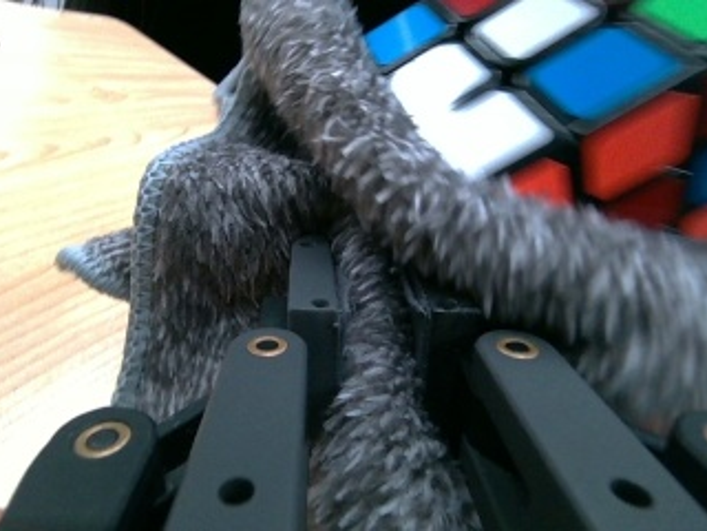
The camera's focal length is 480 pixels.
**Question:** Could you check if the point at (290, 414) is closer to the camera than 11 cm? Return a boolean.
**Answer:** true

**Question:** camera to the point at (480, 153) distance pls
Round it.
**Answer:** It's 8 cm away.

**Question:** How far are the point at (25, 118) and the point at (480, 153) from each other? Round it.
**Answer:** About 36 cm, straight-line.

